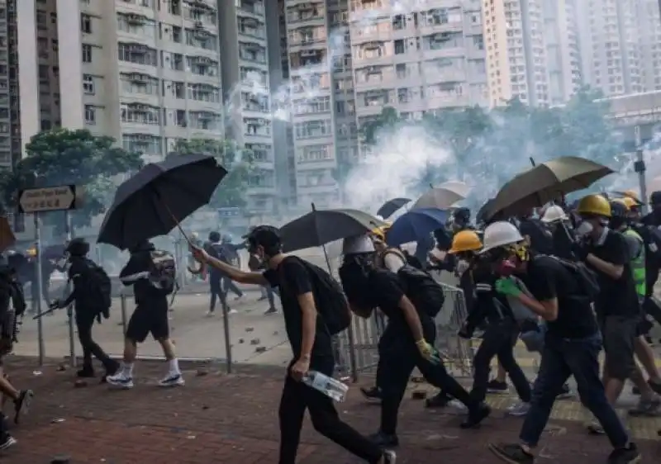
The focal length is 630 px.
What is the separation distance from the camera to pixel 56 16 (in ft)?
131

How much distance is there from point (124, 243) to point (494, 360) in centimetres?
429

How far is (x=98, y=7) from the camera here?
40.4 meters

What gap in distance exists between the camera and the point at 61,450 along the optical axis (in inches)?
197

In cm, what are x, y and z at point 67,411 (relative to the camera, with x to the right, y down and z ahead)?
(-256, 175, 612)

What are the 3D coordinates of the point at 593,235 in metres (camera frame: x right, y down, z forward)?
(1.81, 0.03, 4.33)

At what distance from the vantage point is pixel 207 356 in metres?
8.62

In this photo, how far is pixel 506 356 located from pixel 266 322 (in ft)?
21.4

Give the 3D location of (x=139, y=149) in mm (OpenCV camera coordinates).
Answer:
(-12347, -5307, 40656)

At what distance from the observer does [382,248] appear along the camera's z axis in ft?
16.6

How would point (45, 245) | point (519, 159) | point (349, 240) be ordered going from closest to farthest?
point (349, 240) < point (45, 245) < point (519, 159)

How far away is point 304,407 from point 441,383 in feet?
4.42

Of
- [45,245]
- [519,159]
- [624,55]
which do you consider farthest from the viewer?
[624,55]

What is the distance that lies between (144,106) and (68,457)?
3926cm

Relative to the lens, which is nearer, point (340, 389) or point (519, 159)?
point (340, 389)

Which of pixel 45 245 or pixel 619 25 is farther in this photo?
pixel 619 25

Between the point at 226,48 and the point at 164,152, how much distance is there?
40.5ft

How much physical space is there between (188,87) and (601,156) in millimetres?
27441

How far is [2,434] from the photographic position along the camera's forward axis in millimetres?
5000

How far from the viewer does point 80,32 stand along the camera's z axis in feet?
129

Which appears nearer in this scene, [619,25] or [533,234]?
[533,234]

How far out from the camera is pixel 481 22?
4672cm

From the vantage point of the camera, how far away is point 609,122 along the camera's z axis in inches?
1452
